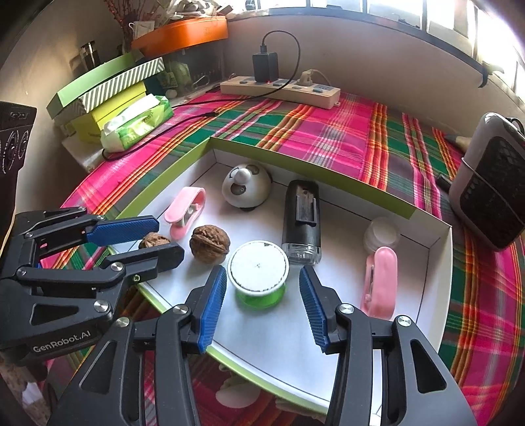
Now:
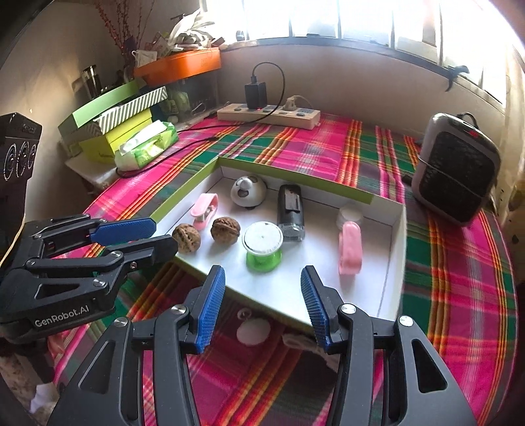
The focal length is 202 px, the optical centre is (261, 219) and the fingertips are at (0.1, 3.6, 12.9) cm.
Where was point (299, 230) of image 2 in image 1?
[313, 253]
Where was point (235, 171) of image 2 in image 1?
[231, 157]
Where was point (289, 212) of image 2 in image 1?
[301, 224]
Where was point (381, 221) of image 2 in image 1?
[419, 241]
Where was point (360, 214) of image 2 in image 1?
[396, 232]
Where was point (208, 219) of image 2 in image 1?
[190, 223]
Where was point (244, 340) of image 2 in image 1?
[225, 403]
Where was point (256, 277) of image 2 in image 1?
[247, 318]
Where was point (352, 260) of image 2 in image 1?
[384, 305]
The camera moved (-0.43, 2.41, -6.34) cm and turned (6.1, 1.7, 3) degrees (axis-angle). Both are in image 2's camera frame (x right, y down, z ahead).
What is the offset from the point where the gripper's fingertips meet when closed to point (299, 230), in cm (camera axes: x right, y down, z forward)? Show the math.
Match in image 1: (313, 253)
Lens distortion: small
Corrected for the turn = (313, 253) rotated by (-6.1, -1.7, -3) degrees = (310, 273)
Disparity in y = 273 − 230 = 43 px
Pixels from centre = 273 − 219 = 54 px
Depth = (focal length × move down − pixels from centre × move ahead) ÷ disparity = (202 × 2.41 − 54 × (-6.34)) ÷ 43 = (486.82 − (-342.36)) ÷ 43 = 829.18 ÷ 43 = 19.3 cm
Right of the camera = (x − centre x) × depth ÷ focal length = (299 − 261) × 19.3 ÷ 202 = 3.6 cm
Down from the camera = (y − centre y) × depth ÷ focal length = (230 − 219) × 19.3 ÷ 202 = 1.1 cm
Offset = (right, down, depth) − fingertips = (3.6, 1.1, 19.3) − (0.1, 3.6, 12.9) = (3.5, -2.5, 6.4) cm
Between the fingers? no
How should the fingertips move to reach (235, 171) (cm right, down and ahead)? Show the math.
Match in image 1: (231, 157)
Lens distortion: small
Corrected for the turn = (231, 157) rotated by (-6.1, -1.7, -3) degrees = (223, 181)
Disparity in x = 223 − 235 = -12 px
Pixels from centre = 223 − 261 = -38 px
Depth = (focal length × move right − pixels from centre × move ahead) ÷ disparity = (202 × (-0.43) − (-38) × (-6.34)) ÷ (-12) = (-86.86 − 240.92) ÷ (-12) = -327.78 ÷ (-12) = 27.3 cm
Right of the camera = (x − centre x) × depth ÷ focal length = (235 − 261) × 27.3 ÷ 202 = -3.5 cm
Down from the camera = (y − centre y) × depth ÷ focal length = (171 − 219) × 27.3 ÷ 202 = -6.5 cm
Offset = (right, down, depth) − fingertips = (-3.5, -6.5, 27.3) − (0.1, 3.6, 12.9) = (-3.6, -10.1, 14.4) cm
Between the fingers? no
